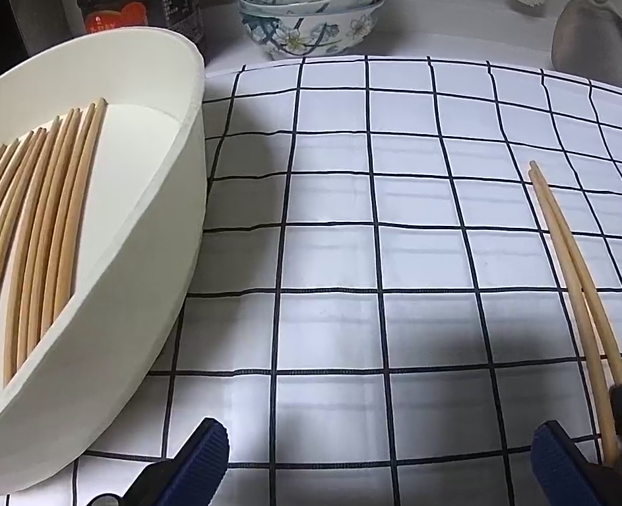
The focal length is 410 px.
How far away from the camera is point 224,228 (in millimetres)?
211

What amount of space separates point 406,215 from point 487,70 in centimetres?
15.8

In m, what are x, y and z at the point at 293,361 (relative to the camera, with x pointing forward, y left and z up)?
(0.166, 0.008, -0.045)

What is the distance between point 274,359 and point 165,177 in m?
0.088

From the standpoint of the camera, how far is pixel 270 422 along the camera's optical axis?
150mm

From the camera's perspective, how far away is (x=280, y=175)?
0.231m

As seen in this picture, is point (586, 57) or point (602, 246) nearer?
point (602, 246)

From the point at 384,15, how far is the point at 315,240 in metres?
0.282

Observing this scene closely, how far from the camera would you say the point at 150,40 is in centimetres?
20.7

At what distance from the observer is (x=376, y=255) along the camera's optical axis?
0.195m

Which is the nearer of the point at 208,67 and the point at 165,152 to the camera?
the point at 165,152

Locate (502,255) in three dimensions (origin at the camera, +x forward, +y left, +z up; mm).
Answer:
(193, -98, 1)

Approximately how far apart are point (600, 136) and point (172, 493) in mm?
344

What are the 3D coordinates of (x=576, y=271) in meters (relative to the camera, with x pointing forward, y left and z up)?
(0.183, -0.141, -0.006)

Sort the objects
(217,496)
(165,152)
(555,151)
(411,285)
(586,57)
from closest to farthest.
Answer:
1. (217,496)
2. (411,285)
3. (165,152)
4. (555,151)
5. (586,57)

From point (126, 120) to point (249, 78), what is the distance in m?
0.093

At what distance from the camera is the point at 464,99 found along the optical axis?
0.260m

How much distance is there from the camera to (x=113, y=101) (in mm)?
256

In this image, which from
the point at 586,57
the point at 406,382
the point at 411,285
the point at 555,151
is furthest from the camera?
the point at 586,57

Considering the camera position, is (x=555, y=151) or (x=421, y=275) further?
(x=555, y=151)

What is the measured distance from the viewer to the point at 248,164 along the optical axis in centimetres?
23.9

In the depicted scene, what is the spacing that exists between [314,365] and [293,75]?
20.6cm

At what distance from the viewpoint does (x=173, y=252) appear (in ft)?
0.472
